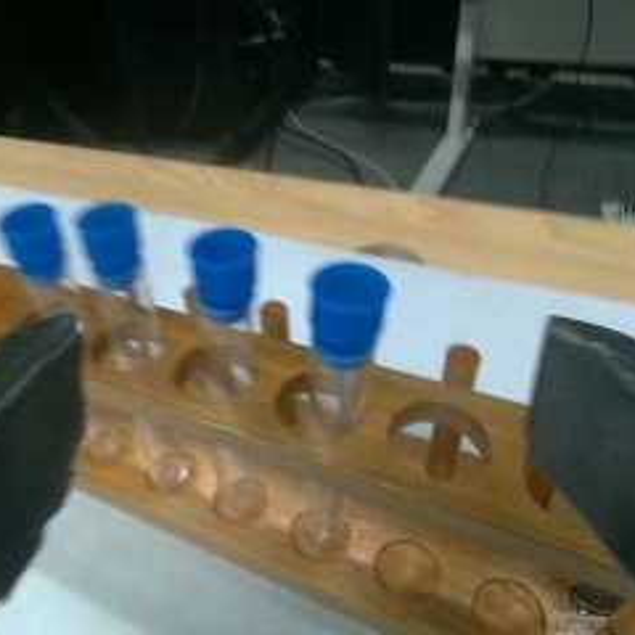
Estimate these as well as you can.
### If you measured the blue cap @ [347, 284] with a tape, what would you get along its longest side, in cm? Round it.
2

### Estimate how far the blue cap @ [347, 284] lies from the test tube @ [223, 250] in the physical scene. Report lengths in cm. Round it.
3

